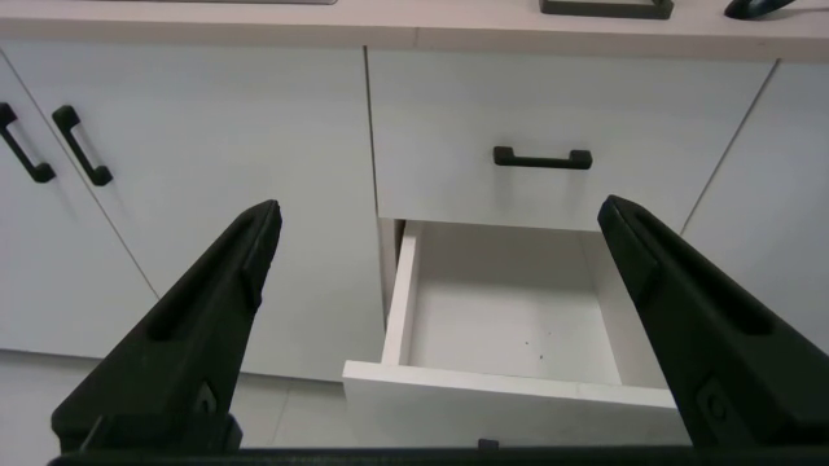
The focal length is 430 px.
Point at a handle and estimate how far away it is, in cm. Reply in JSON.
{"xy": [65, 117], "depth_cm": 47.2}
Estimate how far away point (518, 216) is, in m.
0.513
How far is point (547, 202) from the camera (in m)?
0.496
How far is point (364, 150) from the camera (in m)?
0.472
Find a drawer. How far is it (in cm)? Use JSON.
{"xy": [649, 111], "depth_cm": 41.6}
